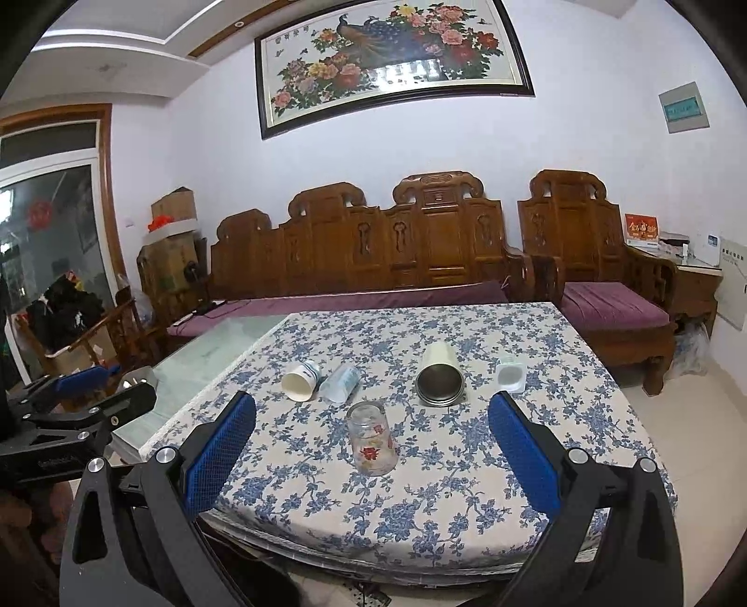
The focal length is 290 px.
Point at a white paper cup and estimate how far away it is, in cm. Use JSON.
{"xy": [299, 382], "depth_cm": 57.2}
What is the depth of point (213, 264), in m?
2.054
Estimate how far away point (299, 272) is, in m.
1.838
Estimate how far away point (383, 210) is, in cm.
162.1
